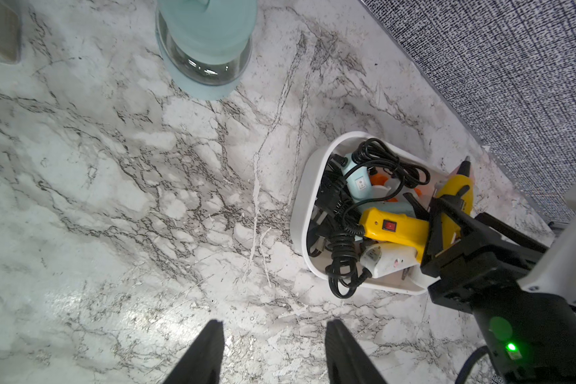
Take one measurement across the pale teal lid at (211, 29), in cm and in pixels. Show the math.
True span ≈ 5.6 cm
Endpoints: (168, 29), (252, 29)
Apparent span = 252 − 168 = 84 px
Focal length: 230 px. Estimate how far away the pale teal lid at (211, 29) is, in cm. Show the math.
Depth = focal length × true span / apparent span = 230 × 5.6 / 84 = 15.3 cm
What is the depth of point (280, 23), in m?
0.269
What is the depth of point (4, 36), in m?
0.180
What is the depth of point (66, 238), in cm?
22.7
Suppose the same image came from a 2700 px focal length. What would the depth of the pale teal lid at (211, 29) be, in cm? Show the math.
Depth = focal length × true span / apparent span = 2700 × 5.6 / 84 = 180.0 cm
